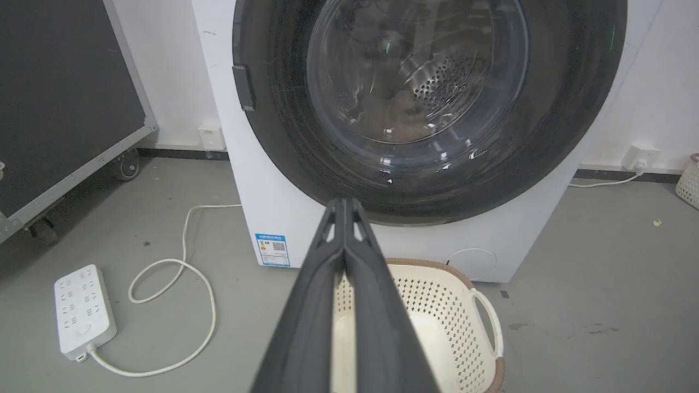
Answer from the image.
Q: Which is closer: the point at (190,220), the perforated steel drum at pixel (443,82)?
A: The perforated steel drum at pixel (443,82) is in front.
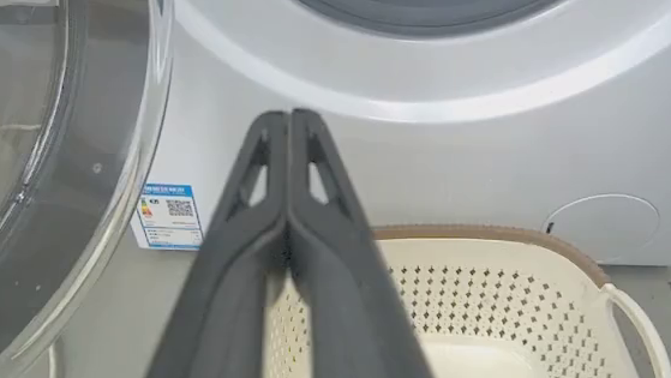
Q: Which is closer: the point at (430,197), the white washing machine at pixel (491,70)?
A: The white washing machine at pixel (491,70) is in front.
